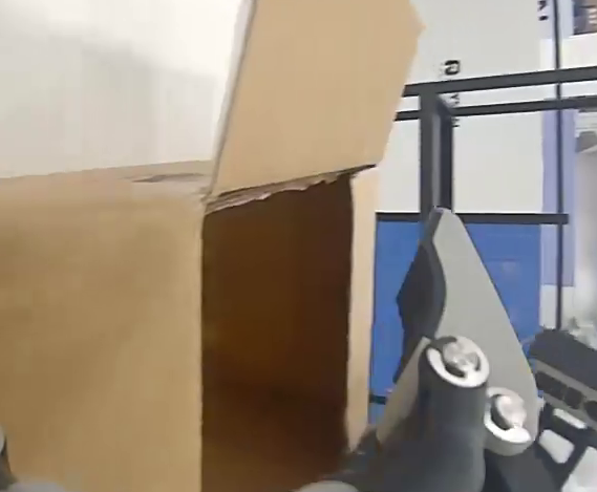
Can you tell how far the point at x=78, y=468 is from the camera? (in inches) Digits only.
7
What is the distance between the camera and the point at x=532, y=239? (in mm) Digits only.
2987
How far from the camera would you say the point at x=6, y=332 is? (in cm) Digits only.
17
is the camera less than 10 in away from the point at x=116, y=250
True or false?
True
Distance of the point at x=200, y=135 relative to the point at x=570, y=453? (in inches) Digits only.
15
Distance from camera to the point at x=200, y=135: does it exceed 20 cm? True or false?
True
